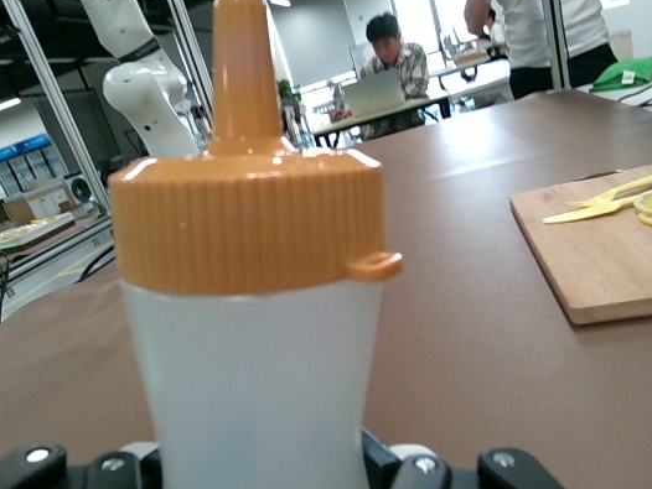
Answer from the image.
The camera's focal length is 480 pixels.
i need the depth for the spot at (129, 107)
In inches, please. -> Roughly 39.8 inches.
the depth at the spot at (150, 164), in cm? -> The spot at (150, 164) sits about 8.0 centimetres away.
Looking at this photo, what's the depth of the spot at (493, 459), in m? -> Somewhere near 0.105 metres.
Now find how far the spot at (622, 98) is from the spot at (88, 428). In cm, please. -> My estimate is 125.6 centimetres.
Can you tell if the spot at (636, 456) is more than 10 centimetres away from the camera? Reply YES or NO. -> YES
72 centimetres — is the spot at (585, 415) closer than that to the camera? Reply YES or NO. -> YES
